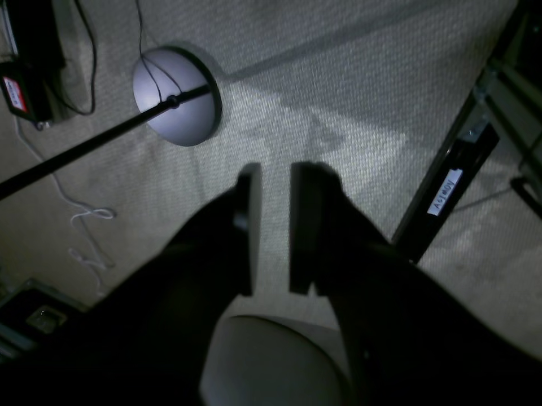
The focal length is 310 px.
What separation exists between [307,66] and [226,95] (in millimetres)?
194

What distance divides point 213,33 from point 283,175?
326mm

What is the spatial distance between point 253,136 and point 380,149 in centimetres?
27.9

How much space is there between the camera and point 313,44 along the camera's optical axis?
56.1 centimetres

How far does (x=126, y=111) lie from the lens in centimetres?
79.9

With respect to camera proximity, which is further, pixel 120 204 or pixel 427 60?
pixel 120 204

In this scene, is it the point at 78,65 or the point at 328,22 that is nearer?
the point at 328,22

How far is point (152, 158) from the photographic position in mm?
848

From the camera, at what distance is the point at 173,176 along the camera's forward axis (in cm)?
85.0

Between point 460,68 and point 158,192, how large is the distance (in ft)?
2.584

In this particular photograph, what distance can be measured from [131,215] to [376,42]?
858mm

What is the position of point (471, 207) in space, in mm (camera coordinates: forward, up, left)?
(607, -10, -412)

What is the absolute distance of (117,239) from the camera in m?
1.112

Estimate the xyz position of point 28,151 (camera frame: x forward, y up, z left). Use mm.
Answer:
(1045, 169, 793)

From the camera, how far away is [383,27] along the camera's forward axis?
509 mm

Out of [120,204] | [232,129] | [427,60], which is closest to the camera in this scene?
[427,60]

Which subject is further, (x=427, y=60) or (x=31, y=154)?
(x=31, y=154)

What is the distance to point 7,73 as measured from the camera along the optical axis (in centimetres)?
78.5

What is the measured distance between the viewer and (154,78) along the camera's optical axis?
0.700m

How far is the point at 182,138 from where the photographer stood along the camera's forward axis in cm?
75.0

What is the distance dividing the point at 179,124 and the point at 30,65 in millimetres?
397

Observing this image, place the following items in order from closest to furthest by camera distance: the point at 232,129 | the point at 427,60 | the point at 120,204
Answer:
the point at 427,60
the point at 232,129
the point at 120,204

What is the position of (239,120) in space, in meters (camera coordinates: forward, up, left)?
(0.695, 0.185, 0.070)
